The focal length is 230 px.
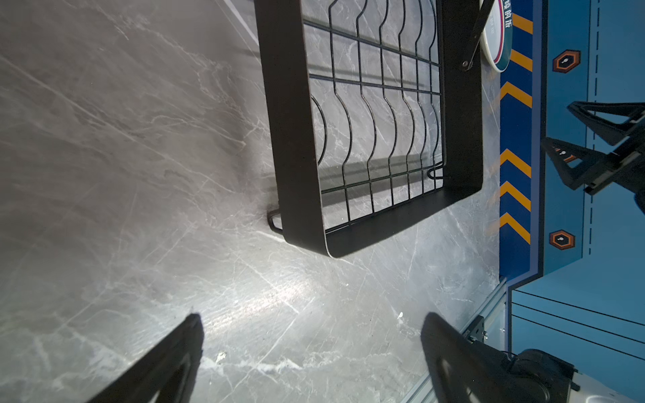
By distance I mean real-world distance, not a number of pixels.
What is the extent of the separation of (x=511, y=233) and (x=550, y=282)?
0.135 m

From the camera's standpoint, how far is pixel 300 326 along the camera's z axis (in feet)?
0.703

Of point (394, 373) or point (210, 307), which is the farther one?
point (394, 373)

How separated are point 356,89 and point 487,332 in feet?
2.106

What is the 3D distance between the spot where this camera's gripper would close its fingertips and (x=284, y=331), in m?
0.128

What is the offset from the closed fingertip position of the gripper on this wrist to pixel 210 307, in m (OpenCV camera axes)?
(-0.077, 0.024, 0.069)

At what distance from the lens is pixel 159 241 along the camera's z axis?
0.145 meters

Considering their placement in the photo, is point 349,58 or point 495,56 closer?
point 349,58

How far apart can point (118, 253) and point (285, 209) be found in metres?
0.101

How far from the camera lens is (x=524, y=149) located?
22.99 inches

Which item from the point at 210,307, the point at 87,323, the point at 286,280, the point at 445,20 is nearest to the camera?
the point at 87,323

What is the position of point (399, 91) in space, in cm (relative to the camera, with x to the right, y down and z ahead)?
(11.0, -13.1, 29.5)

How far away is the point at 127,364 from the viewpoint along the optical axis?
0.449ft

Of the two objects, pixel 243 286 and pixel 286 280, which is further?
pixel 286 280

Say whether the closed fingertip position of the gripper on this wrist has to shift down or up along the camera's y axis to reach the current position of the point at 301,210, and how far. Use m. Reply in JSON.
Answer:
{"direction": "up", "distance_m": 0.043}

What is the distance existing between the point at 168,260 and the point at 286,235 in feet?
0.254

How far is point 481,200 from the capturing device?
1.655 feet

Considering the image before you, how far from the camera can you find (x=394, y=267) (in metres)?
0.306

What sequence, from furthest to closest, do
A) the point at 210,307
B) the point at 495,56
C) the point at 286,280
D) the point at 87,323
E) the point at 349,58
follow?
the point at 495,56
the point at 349,58
the point at 286,280
the point at 210,307
the point at 87,323

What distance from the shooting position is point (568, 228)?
1.776 ft

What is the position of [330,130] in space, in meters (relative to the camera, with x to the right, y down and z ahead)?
(0.015, -0.063, 0.224)

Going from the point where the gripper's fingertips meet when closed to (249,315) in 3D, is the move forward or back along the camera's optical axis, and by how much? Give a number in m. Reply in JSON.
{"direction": "forward", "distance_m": 0.088}

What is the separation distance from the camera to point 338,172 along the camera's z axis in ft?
0.768

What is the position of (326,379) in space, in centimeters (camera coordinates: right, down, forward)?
(1.1, 17.9, 23.7)

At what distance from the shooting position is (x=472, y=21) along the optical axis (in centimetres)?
28.2

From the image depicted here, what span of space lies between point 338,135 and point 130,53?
16.6 cm

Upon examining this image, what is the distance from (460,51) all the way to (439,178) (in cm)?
15.9
